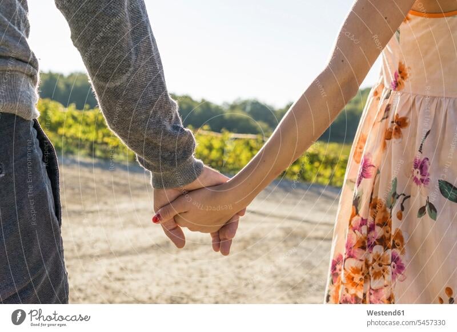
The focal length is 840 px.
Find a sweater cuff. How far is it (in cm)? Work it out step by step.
Location: (178, 175)
Opposite edges: (152, 184), (203, 165)
Apparent size = √((203 - 152)² + (184 - 165)²) = 54 px
Real size ≈ 9.0 cm
Distance = focal length × real size / apparent size = 840 × 9.0 / 54 = 140.0 cm
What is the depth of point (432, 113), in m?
1.319
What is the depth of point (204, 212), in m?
1.457
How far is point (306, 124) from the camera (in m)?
1.352
